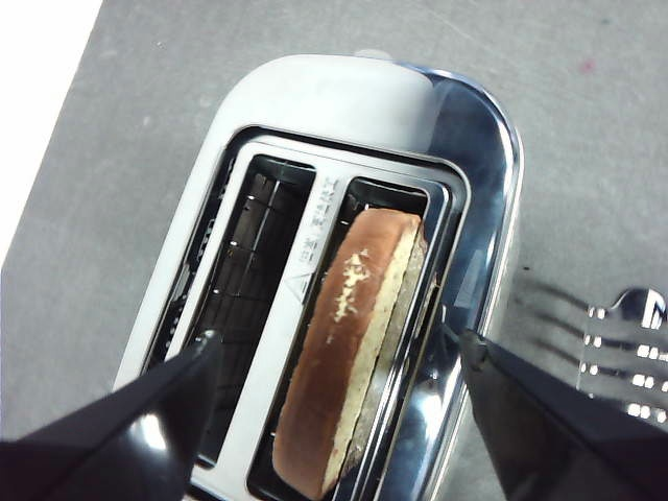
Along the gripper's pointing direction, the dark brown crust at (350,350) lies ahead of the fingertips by 1.0cm.
